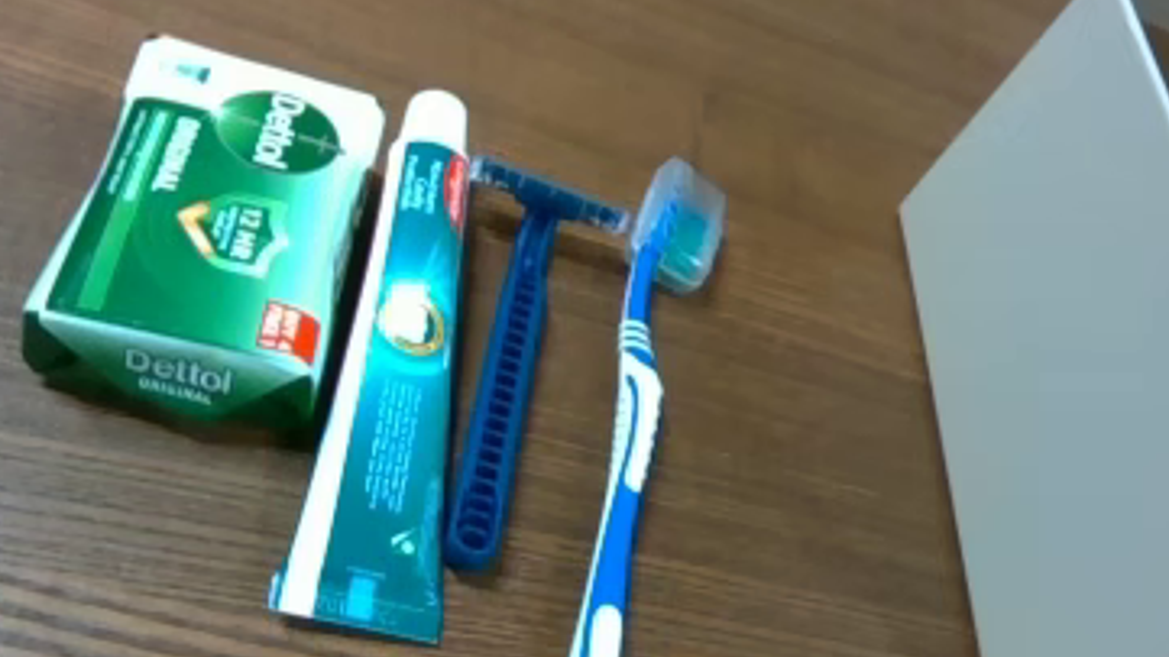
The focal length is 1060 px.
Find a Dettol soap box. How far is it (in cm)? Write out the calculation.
Position in the image: (182, 299)
Opposite edges: (81, 202), (340, 275)
Span in the image = sqrt((340 - 81)^2 + (275 - 202)^2) = 269 px
Actual span: about 5.2 cm
Depth = focal length * actual span / span in the image = 1060 * 5.2 / 269 = 20.5 cm
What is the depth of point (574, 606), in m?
0.233
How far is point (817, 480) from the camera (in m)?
0.281
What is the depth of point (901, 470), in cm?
29.5
